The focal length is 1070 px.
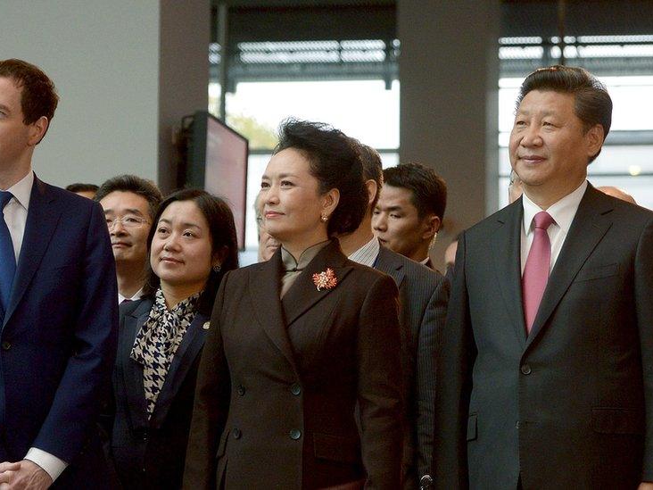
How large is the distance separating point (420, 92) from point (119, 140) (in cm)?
539

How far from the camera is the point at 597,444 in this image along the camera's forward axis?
7.77 ft

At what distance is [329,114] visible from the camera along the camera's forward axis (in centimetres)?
1166

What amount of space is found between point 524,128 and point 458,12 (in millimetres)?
8280

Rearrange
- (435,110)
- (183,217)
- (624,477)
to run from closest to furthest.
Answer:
(624,477), (183,217), (435,110)

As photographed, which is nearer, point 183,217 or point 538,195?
point 538,195

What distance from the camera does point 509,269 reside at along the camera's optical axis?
2.56 metres

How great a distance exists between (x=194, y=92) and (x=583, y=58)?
6242 millimetres

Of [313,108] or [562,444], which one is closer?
[562,444]

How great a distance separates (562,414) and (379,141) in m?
9.24

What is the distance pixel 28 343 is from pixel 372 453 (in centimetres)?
85

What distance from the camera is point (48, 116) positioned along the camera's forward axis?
2752 mm

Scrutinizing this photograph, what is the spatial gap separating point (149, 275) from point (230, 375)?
781 millimetres

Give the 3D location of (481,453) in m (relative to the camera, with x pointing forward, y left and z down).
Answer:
(2.51, -0.36, 0.49)

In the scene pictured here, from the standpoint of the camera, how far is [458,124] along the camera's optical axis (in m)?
10.5

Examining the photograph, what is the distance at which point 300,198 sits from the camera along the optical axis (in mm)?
2618

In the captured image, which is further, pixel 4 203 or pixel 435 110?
pixel 435 110

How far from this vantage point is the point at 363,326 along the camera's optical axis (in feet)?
8.22

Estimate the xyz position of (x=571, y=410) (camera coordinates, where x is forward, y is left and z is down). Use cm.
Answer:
(239, -54, 37)

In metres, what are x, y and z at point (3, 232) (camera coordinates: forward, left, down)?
(2.57, 0.79, -0.03)

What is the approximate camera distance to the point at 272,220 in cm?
260

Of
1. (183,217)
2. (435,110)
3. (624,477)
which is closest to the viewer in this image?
(624,477)

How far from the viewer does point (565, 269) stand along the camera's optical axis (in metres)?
2.48
